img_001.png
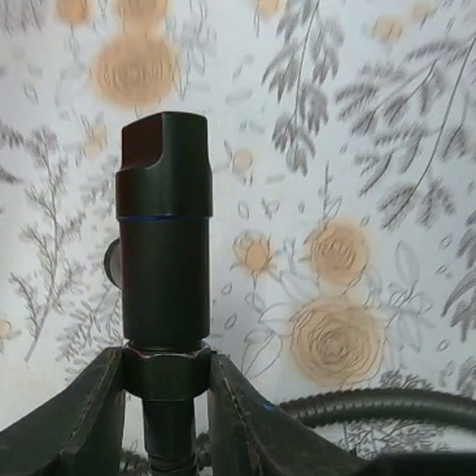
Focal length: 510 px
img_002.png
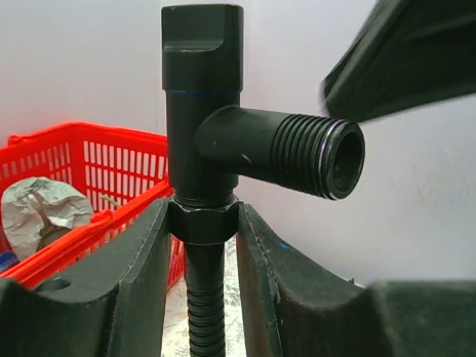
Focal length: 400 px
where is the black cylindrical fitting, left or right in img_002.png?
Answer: right
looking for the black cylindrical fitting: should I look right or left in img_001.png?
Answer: left
